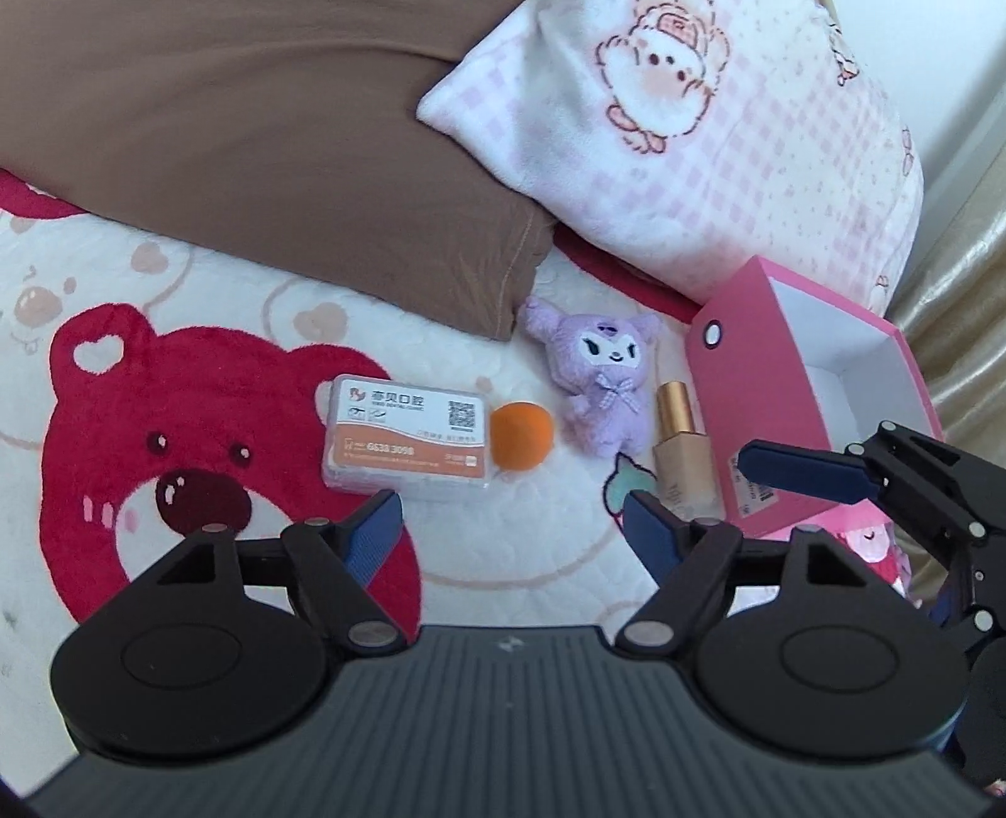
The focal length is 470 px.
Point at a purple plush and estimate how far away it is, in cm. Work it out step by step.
Location: (598, 356)
Opposite edges: (581, 445), (590, 314)
Apparent span = sqrt((590 - 581)^2 + (445 - 314)^2) = 131 px
Physical span ≈ 9.0 cm
Distance = focal length * physical span / apparent span = 470 * 9.0 / 131 = 32.3 cm
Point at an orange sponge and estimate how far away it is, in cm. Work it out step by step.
Location: (522, 430)
Opposite edges: (521, 402), (521, 470)
Apparent span = 470 - 402 = 68 px
Physical span ≈ 3.9 cm
Distance = focal length * physical span / apparent span = 470 * 3.9 / 68 = 27.0 cm
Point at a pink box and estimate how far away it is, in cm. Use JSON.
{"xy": [787, 362], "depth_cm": 28.3}
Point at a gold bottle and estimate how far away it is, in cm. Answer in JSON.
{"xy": [683, 455], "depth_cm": 30.7}
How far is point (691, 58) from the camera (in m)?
0.249
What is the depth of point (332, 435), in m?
0.222
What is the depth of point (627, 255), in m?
0.351
